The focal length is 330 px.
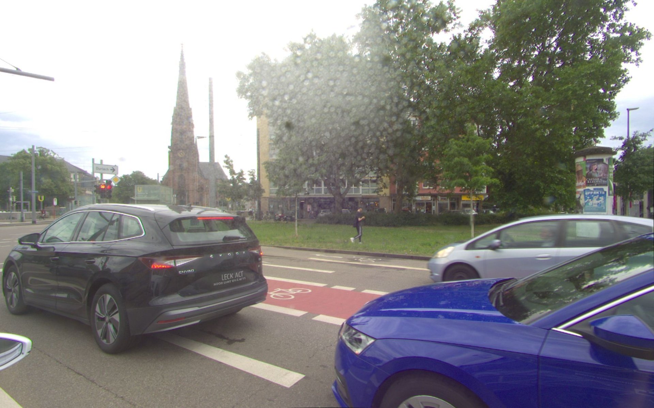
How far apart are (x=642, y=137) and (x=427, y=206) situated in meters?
36.9

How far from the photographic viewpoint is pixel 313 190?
49855 millimetres

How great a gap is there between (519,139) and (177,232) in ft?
87.7

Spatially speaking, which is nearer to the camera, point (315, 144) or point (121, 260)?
point (121, 260)

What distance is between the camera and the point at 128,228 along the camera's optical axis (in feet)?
12.9

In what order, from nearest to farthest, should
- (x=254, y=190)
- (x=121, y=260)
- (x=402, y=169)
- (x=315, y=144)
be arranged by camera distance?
(x=121, y=260), (x=402, y=169), (x=254, y=190), (x=315, y=144)

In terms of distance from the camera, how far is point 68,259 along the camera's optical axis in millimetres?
4086

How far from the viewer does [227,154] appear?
28413mm

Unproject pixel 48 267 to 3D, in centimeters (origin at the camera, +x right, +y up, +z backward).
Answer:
(-355, -70, -425)

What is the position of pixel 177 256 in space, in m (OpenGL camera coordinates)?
(-1.50, -0.45, -3.36)

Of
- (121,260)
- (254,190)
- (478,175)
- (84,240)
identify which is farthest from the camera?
(254,190)

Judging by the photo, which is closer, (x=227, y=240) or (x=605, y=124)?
(x=227, y=240)

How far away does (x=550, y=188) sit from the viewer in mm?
22582

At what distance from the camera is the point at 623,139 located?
19.8m

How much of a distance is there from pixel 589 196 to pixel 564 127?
6416 mm

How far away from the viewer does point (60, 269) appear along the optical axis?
164 inches

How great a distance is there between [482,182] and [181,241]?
38.8ft

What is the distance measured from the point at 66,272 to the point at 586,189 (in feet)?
61.3

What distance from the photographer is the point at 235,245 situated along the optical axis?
3.95 metres

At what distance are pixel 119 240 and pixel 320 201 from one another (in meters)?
48.6

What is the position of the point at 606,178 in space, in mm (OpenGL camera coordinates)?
(12312, 1359, -14752)

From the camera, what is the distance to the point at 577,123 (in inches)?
748

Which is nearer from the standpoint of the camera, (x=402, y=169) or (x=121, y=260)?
(x=121, y=260)
